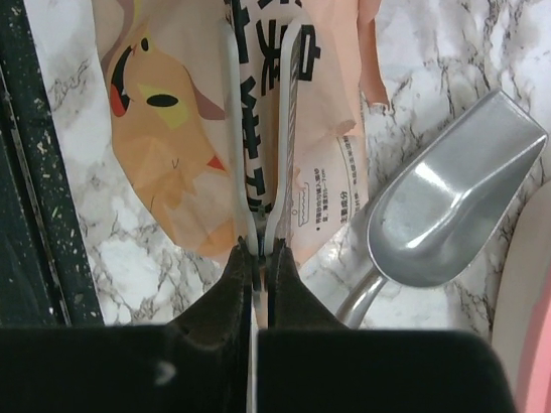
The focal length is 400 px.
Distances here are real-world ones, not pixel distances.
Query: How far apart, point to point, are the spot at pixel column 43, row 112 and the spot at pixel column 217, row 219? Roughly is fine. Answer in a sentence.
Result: It's about 19cm.
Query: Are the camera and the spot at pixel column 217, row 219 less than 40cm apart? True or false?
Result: true
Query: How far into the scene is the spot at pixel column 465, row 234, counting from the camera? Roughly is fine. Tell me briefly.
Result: Roughly 28cm from the viewpoint.
